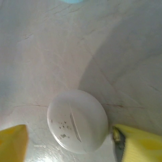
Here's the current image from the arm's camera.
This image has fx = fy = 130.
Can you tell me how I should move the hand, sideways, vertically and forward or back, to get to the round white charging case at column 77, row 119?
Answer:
0.2 in right, 0.5 in up and 0.1 in back.
